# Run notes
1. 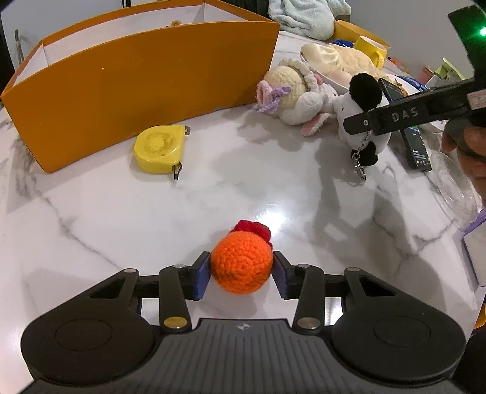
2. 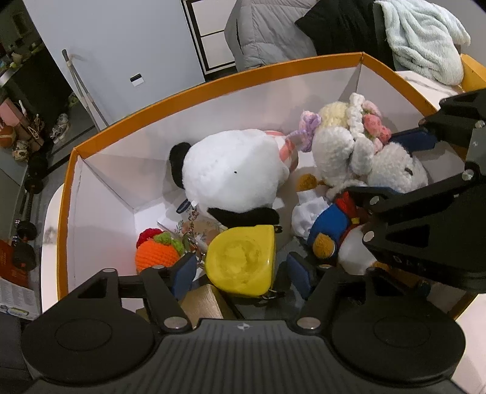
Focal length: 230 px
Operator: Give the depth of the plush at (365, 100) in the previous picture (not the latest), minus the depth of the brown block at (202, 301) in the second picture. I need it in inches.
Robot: 2.5 in.
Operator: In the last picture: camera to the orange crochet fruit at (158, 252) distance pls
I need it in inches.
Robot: 7.2 in.
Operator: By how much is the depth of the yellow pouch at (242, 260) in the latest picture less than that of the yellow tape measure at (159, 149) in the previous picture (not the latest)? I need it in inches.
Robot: 1.8 in.
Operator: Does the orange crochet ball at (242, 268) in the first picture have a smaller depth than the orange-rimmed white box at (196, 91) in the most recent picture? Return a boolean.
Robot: True
